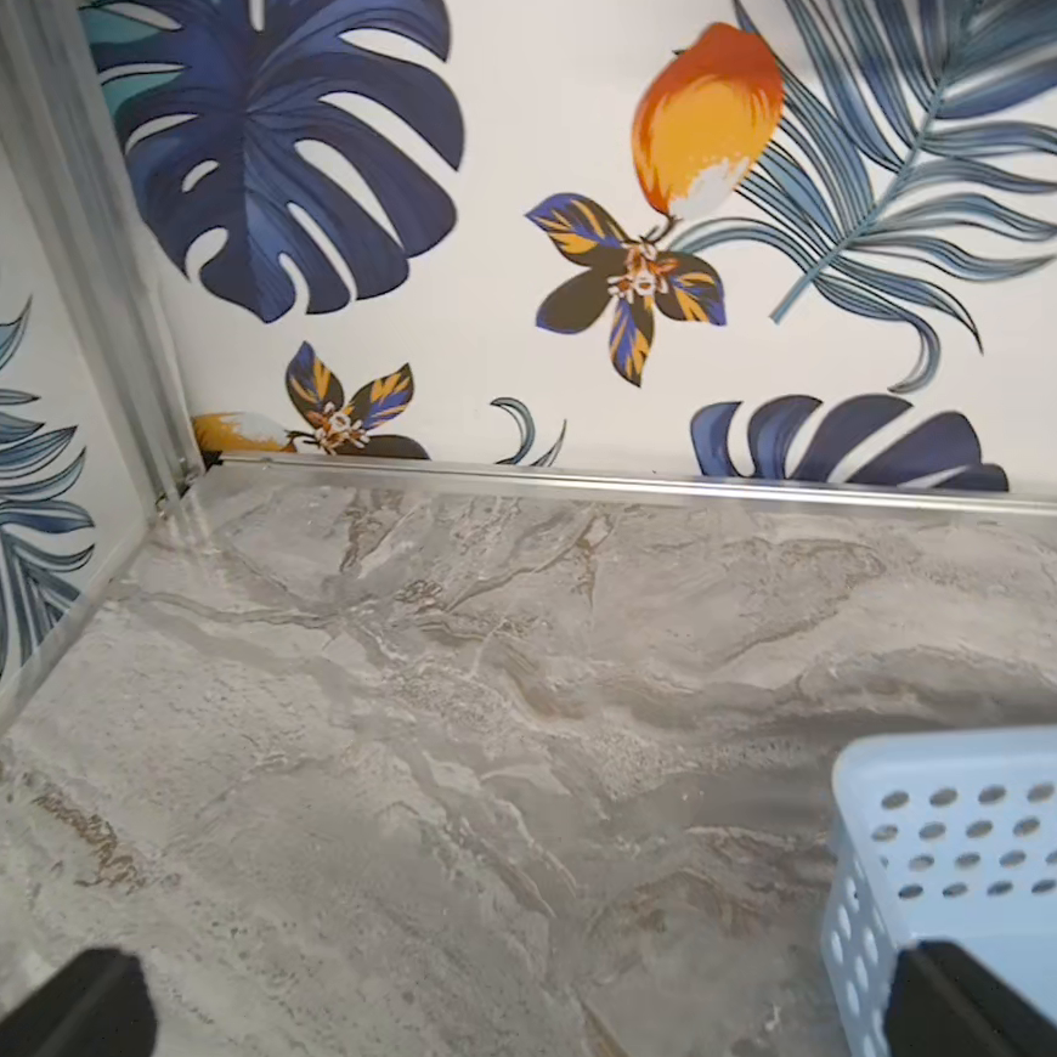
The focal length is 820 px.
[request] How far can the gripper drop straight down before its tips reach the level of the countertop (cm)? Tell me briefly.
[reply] The drop is 18.4 cm.
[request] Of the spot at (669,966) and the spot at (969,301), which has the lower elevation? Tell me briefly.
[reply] It's the spot at (669,966).
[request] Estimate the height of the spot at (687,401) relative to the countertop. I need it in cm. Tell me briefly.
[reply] Its height is 3.0 cm.
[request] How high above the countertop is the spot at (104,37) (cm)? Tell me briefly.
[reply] Its height is 22.2 cm.
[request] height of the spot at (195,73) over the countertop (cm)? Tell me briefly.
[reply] It's 20.5 cm up.
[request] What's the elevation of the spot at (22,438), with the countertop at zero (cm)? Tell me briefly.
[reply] Its height is 6.2 cm.
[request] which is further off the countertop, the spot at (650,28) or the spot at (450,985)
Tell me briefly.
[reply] It's the spot at (650,28).
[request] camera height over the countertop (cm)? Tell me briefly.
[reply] The camera is at 28.3 cm.
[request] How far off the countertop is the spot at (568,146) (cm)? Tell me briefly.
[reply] It's 17.0 cm up.
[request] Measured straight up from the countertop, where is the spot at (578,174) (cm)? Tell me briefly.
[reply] Its height is 15.6 cm.
